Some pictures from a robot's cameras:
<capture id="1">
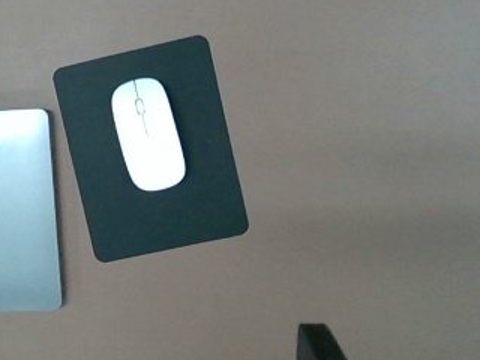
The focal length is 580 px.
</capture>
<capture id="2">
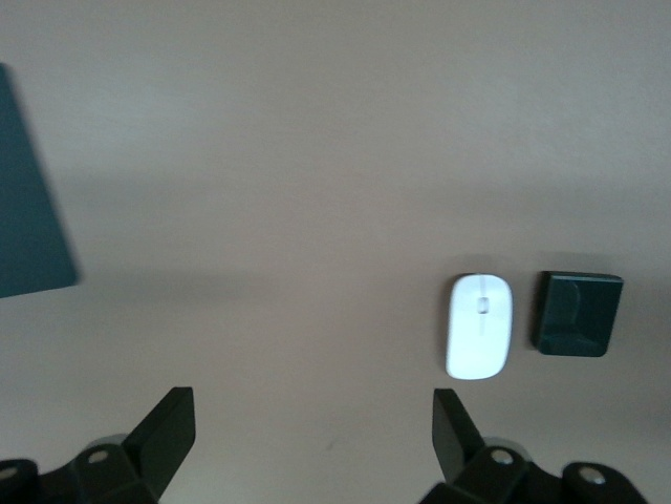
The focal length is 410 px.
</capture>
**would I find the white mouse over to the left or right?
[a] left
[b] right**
b

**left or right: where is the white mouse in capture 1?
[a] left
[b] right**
a

